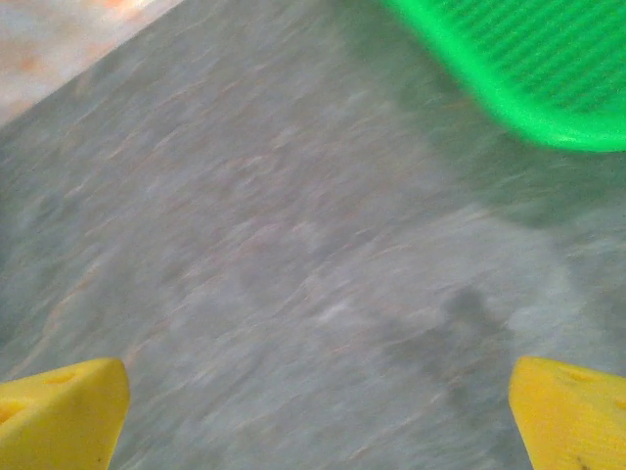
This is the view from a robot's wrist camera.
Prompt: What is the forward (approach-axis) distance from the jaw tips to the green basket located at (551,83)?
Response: 13.1 centimetres

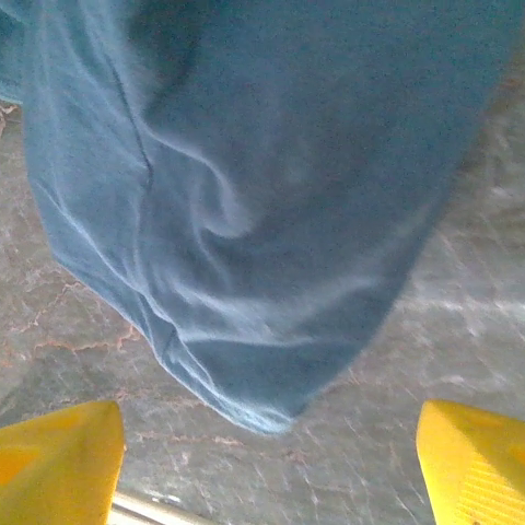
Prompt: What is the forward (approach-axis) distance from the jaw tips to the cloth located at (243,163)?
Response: 3.8 centimetres

